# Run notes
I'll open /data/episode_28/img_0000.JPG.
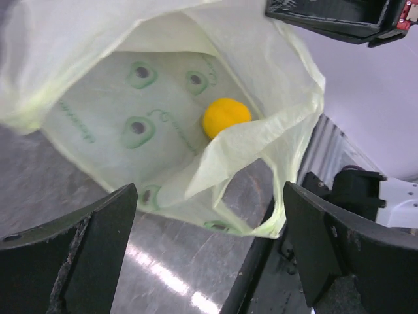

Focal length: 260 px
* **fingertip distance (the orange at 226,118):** 28 centimeters
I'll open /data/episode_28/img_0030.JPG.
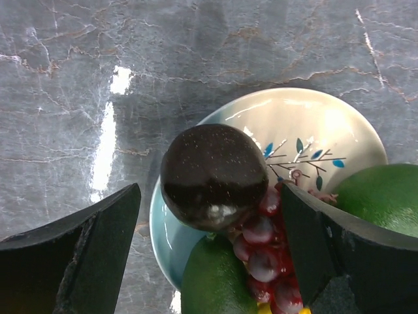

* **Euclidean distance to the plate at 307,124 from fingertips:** 10 centimeters
